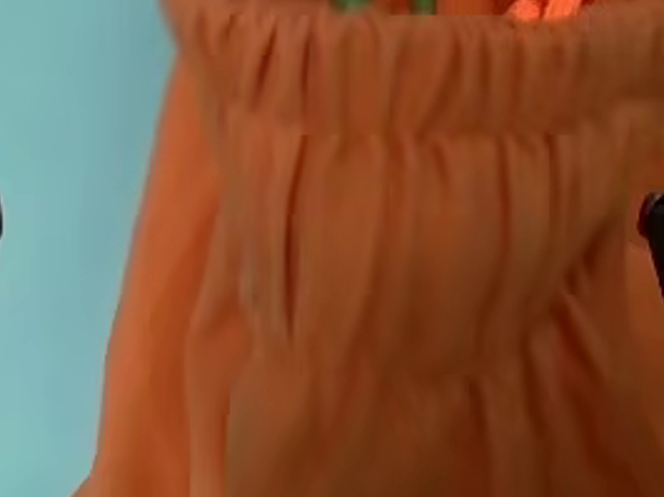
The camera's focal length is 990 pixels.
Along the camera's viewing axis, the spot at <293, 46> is 8.1 centimetres out.
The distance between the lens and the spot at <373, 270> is 9.2 centimetres.
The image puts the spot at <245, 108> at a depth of 8.7 centimetres.
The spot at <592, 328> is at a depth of 11.1 centimetres.
